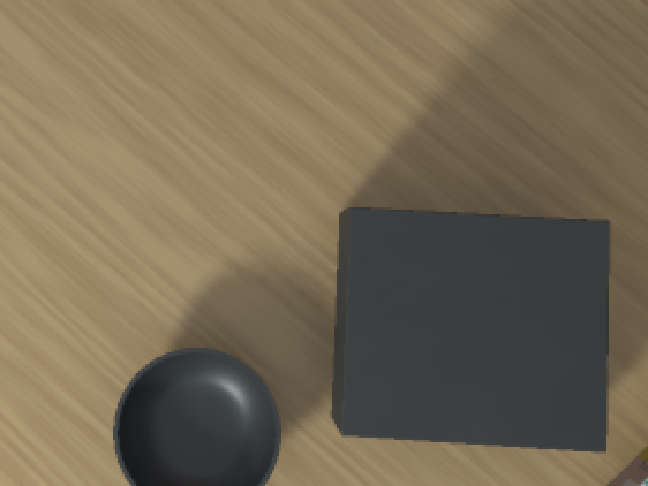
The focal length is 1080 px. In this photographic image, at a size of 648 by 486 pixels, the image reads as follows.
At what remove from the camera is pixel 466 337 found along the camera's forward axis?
2.057ft

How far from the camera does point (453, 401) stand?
0.626 metres

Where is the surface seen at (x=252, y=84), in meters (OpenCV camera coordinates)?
(-0.046, -0.103, 0.694)

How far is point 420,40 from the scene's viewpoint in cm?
70.2

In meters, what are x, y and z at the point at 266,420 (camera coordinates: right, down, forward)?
(-0.036, 0.108, 0.674)

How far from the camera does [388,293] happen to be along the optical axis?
0.624 meters

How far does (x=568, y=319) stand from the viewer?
0.631 meters

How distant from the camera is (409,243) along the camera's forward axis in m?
0.625

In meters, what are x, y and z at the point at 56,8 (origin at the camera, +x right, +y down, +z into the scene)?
(-0.176, -0.154, 0.685)

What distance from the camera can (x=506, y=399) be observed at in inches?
24.72

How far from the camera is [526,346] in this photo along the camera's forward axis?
62.9cm

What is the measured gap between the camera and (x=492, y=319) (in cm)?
62.8
